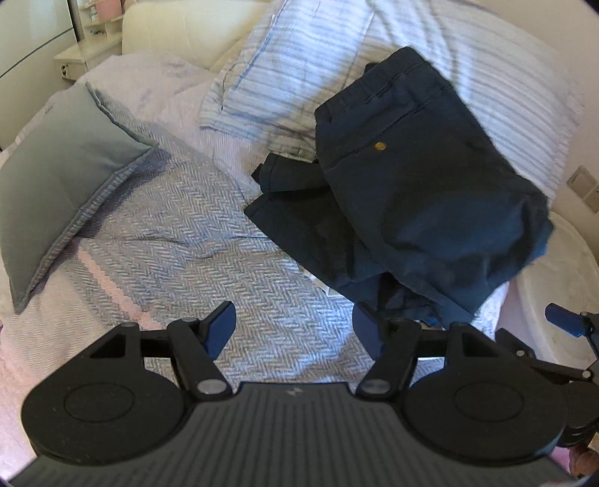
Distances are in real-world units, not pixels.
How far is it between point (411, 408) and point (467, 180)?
33.6cm

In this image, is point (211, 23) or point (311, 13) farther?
point (211, 23)

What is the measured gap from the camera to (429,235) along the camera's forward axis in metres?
0.309

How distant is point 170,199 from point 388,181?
0.363m

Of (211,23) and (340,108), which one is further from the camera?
(211,23)

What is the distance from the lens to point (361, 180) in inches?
13.95

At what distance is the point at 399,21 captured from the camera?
38.8 centimetres

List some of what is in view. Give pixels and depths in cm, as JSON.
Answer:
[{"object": "striped pillow", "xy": [284, 71], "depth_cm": 44.6}, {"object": "grey cushion", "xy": [63, 172], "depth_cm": 36.9}, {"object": "herringbone bedspread", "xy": [179, 232], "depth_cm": 45.1}, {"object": "cream headboard", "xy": [175, 33], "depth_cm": 63.3}]

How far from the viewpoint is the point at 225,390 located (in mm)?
60

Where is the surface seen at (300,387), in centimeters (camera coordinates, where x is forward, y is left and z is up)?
(6.2, -0.1, -3.5)

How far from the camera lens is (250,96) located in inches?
18.36

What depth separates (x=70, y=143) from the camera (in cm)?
37.7

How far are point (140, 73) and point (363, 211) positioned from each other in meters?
0.730

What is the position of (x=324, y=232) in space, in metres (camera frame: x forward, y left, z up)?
(0.397, -0.038, 0.016)

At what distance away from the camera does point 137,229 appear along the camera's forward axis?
17.43 inches

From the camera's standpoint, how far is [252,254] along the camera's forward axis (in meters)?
0.445

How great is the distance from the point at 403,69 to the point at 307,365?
1.528 feet

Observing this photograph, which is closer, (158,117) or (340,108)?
(340,108)
